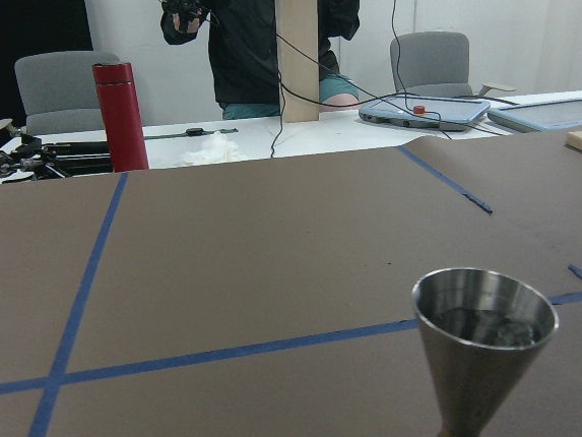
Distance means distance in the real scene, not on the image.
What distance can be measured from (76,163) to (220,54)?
0.820m

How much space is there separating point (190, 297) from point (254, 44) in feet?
4.070

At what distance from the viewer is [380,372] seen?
30.2 centimetres

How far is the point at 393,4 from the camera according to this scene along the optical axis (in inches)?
98.65

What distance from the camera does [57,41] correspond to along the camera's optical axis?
2.085m

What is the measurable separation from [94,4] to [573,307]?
236.5cm

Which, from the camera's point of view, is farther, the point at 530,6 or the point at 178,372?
the point at 530,6

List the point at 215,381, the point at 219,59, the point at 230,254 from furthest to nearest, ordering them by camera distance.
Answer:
the point at 219,59
the point at 230,254
the point at 215,381

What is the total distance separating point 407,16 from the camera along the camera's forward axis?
8.366 feet

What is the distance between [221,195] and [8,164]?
0.416 meters

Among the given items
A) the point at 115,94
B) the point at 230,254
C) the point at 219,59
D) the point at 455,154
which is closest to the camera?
the point at 230,254

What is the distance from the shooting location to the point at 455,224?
0.483 metres

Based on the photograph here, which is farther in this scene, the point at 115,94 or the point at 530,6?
the point at 530,6

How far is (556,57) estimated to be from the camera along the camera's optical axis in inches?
108.26

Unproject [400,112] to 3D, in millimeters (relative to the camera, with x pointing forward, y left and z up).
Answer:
(1221, -283, 275)

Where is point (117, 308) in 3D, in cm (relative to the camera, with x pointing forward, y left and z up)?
(37.3, 13.7, -7.1)

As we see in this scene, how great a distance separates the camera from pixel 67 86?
2.064 metres

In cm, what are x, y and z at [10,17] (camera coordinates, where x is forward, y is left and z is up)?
(199.8, 120.6, 86.4)

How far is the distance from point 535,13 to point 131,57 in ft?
7.438

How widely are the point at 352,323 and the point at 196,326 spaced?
11.5 cm

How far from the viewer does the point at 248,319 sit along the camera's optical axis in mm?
354

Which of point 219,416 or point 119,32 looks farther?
point 119,32

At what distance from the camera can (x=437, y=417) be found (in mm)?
269
